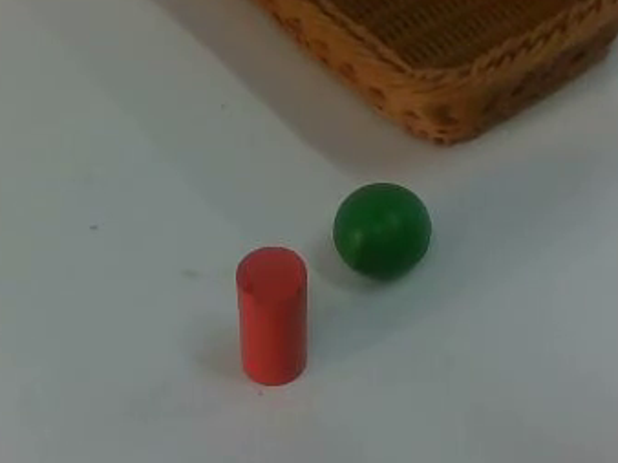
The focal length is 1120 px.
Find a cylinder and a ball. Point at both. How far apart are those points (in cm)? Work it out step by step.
Cylinder: pixel (271, 317), depth ≈ 46.1 cm
Ball: pixel (381, 229), depth ≈ 50.6 cm
Difference across the image ≈ 6.5 cm
Depth difference = 50.6 - 46.1 = 4.5 cm
Distance = sqrt(difference across the image^2 + depth difference^2) = sqrt(6.5^2 + 4.5^2) = 7.9 cm
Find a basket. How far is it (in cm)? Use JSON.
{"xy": [445, 94], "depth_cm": 52.1}
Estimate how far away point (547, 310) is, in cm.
51.1
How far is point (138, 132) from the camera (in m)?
0.611
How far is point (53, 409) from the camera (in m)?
0.496
